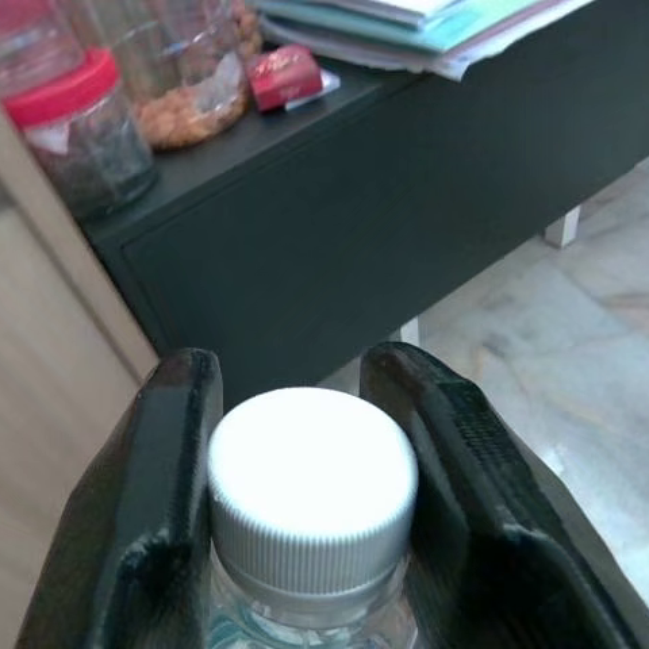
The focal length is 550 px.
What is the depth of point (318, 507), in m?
0.065
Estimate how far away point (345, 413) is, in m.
0.078
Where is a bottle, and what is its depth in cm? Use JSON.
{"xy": [313, 467], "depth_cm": 7.0}
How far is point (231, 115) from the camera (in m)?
0.528
